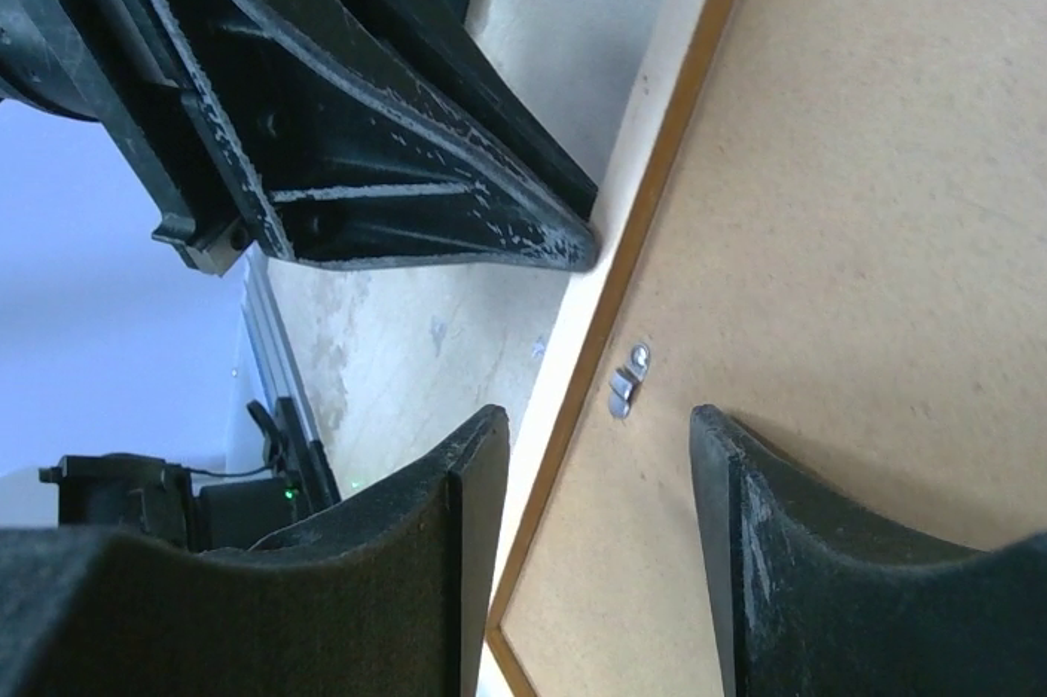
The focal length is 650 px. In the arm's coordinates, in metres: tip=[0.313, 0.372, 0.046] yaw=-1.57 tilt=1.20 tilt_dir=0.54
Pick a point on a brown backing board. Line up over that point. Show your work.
Brown backing board: pixel (930, 281)
Where the gripper would land: (676, 413)
Error right in the picture ≈ 0.064 m
Error up in the picture ≈ 0.027 m
Picture right, in the arm's axes = (cos(yaw), sin(yaw)) = (cos(-1.57), sin(-1.57)) = (0.001, -1.000)
Picture up, in the arm's axes = (-sin(yaw), cos(yaw)) = (1.000, 0.001)
Move = error right * picture right + error up * picture up = 0.064 * (0.001, -1.000) + 0.027 * (1.000, 0.001) = (0.027, -0.064) m
New position = tip + move = (0.313, 0.372) + (0.027, -0.064) = (0.340, 0.308) m
Length of the move = sqrt(0.027^2 + (-0.064)^2) = 0.069 m
Lined up already (within 0.02 m)? 0.069 >= 0.02, so no
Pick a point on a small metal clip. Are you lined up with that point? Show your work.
Small metal clip: pixel (628, 378)
Where the gripper would land: (676, 413)
Error right in the picture ≈ -0.017 m
Error up in the picture ≈ 0.009 m
Picture right, in the arm's axes = (cos(yaw), sin(yaw)) = (cos(-1.57), sin(-1.57)) = (0.001, -1.000)
Picture up, in the arm's axes = (-sin(yaw), cos(yaw)) = (1.000, 0.001)
Move = error right * picture right + error up * picture up = -0.017 * (0.001, -1.000) + 0.009 * (1.000, 0.001) = (0.009, 0.017) m
New position = tip + move = (0.313, 0.372) + (0.009, 0.017) = (0.322, 0.389) m
Length of the move = sqrt(0.009^2 + 0.017^2) = 0.019 m
Lined up (within 0.02 m)? 0.019 < 0.02, so yes
